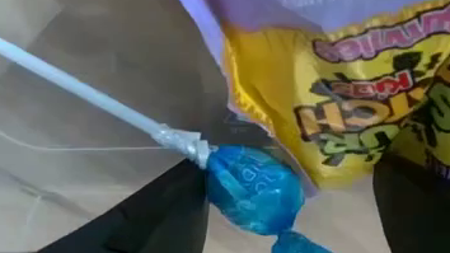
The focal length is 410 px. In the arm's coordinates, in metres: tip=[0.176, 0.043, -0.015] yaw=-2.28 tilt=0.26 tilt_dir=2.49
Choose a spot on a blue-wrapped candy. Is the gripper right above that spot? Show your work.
Blue-wrapped candy: at (254, 186)
Where the gripper would land: (299, 168)
Gap right in the image ≈ -0.012 m
Gap up in the image ≈ 0.006 m (measured in the arm's xy plane; from this camera angle, the point appears below the landing spot)
Image right, in the arm's axes = (cos(yaw), sin(yaw)) = (cos(-2.28), sin(-2.28)) = (-0.651, -0.759)
Image up, in the arm's axes = (-sin(yaw), cos(yaw)) = (0.759, -0.651)
Move = gap right × image right + gap up × image up = -0.012 × (-0.651, -0.759) + 0.006 × (0.759, -0.651) = (0.012, 0.005) m
Goal = tip + move = (0.176, 0.043) + (0.012, 0.005) = (0.188, 0.048) m
Distance to move = √(0.012² + 0.005²) = 0.013 m
Lined up (within 0.02 m)? 0.013 < 0.02, so yes
